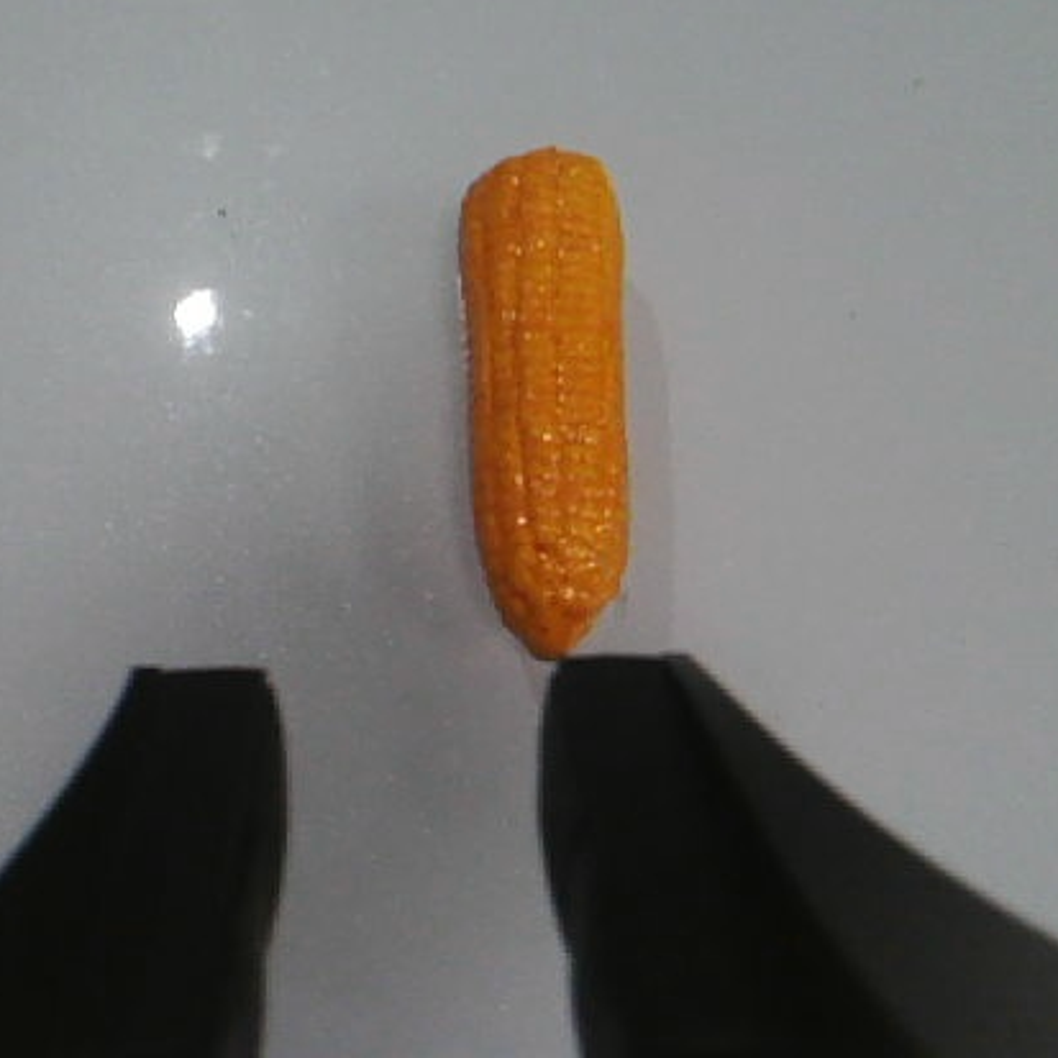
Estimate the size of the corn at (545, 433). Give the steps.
Actual span ≈ 13.0 cm
Endpoints: (539, 152), (551, 657)
Span in the image = √((551 − 539)² + (657 − 152)²) = 505 px
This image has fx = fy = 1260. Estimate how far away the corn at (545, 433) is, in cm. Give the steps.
Depth = focal length × actual span / span in the image = 1260 × 13.0 / 505 = 32.4 cm
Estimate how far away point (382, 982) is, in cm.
29.0
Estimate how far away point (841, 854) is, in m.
0.085
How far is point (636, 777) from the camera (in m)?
0.099
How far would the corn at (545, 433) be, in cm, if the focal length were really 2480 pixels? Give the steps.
Depth = focal length × actual span / span in the image = 2480 × 13.0 / 505 = 63.8 cm
